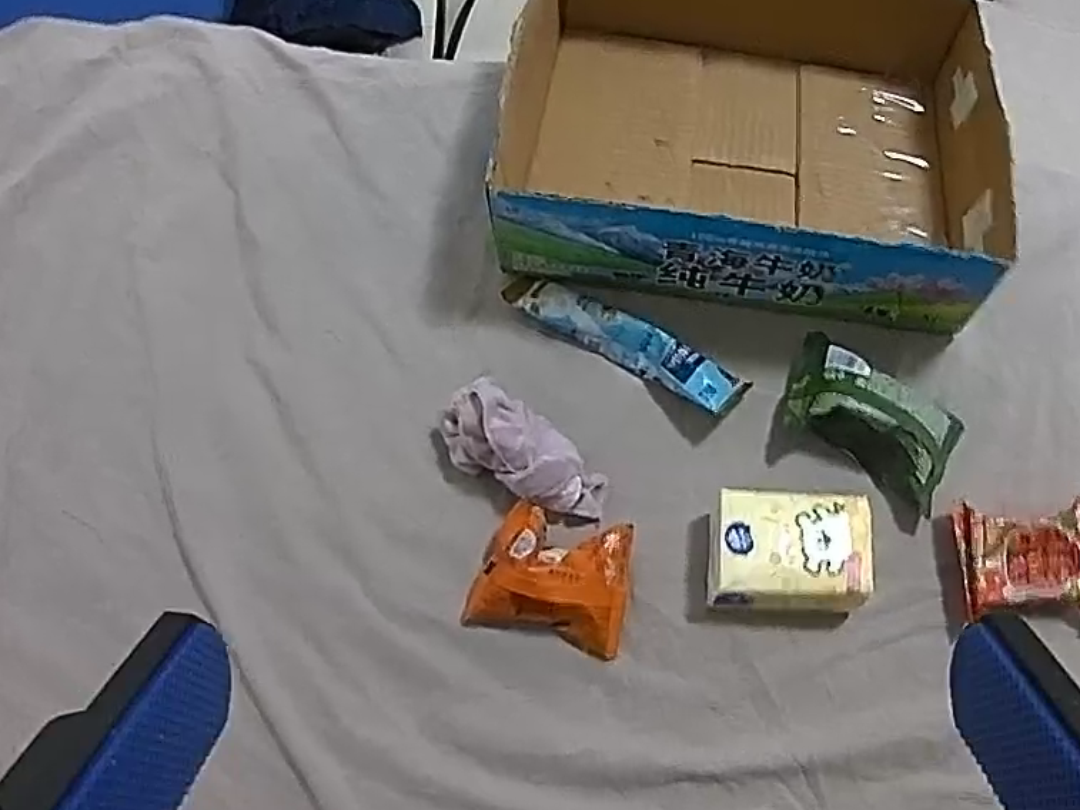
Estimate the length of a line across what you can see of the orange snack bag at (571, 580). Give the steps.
Physical size ~ 8.9 cm
Opposite edges: (484, 559), (628, 595)
Size in the image = sqrt((628 - 484)**2 + (595 - 559)**2) = 148 px
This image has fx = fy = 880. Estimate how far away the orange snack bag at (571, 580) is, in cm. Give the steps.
Distance = focal length * physical size / size in the image = 880 * 8.9 / 148 = 52.9 cm
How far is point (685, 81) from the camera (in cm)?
65.6
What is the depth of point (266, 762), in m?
0.471
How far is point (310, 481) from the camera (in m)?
0.545
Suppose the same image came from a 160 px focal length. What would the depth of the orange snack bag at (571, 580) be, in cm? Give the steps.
Distance = focal length * physical size / size in the image = 160 * 8.9 / 148 = 9.6 cm
